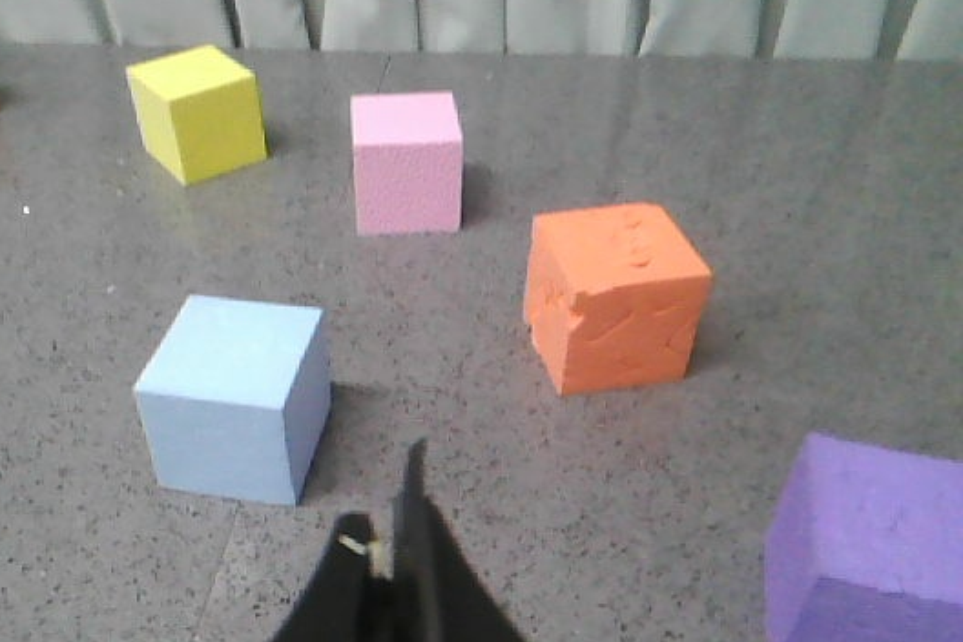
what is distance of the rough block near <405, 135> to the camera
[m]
0.489 meters.
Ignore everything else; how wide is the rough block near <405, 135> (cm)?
5.9 centimeters.
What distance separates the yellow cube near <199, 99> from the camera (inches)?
21.4 inches.
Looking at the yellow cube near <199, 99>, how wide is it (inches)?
3.2 inches.
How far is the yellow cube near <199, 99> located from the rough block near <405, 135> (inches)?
5.4 inches.
